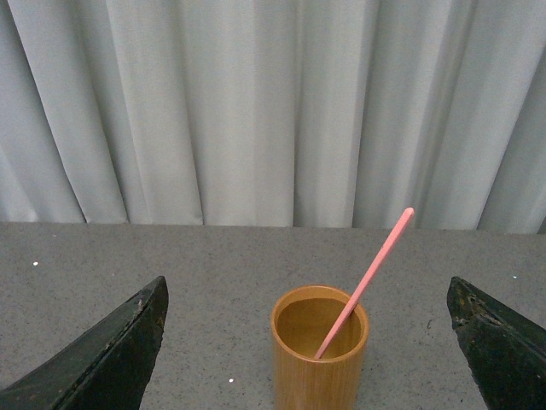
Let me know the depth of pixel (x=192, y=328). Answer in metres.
0.434 m
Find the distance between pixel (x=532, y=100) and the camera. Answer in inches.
21.5 in
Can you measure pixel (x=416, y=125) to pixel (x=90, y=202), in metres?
0.580 m
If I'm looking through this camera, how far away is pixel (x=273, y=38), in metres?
0.478 m
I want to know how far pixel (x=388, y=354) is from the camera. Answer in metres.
0.401 m
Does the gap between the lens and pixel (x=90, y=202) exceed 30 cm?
yes
